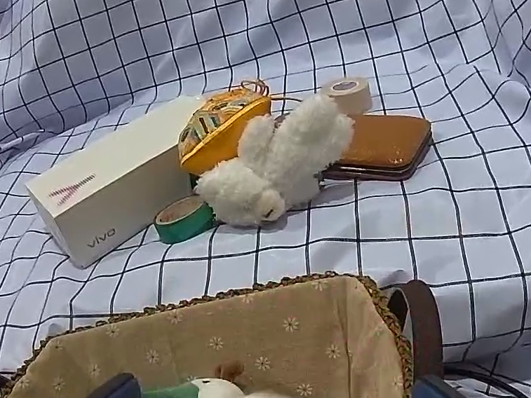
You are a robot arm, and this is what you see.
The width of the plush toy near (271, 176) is 7 centimetres.
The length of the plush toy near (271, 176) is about 11 centimetres.
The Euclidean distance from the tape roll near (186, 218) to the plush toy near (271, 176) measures 7 centimetres.
